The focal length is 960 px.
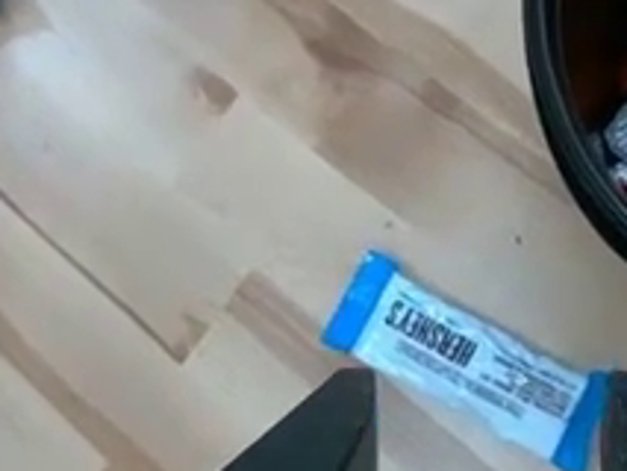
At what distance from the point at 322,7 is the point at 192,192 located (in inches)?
3.11

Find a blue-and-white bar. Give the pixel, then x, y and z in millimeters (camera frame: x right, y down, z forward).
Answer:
(463,363), at (46, 39, 291)

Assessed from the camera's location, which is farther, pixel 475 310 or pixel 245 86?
pixel 245 86

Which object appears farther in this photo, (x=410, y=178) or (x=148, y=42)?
(x=148, y=42)

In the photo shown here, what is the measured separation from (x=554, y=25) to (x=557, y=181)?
10.8 centimetres

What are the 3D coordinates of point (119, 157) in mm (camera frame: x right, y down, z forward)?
(-69, -28, 359)

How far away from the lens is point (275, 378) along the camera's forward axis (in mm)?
327

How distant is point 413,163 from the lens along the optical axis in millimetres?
319

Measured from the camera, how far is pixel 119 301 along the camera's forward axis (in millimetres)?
352

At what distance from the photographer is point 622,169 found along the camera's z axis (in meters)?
0.211

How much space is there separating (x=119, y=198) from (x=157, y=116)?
3.3 cm

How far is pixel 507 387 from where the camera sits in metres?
0.286

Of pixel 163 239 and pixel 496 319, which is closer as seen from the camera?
pixel 496 319

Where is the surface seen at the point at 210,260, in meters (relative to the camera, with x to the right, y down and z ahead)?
(-0.035, 0.009, 0.341)

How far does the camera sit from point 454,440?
303 millimetres

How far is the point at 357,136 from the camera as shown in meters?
0.327

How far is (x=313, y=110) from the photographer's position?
0.334 metres

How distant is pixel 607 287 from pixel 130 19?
7.79 inches
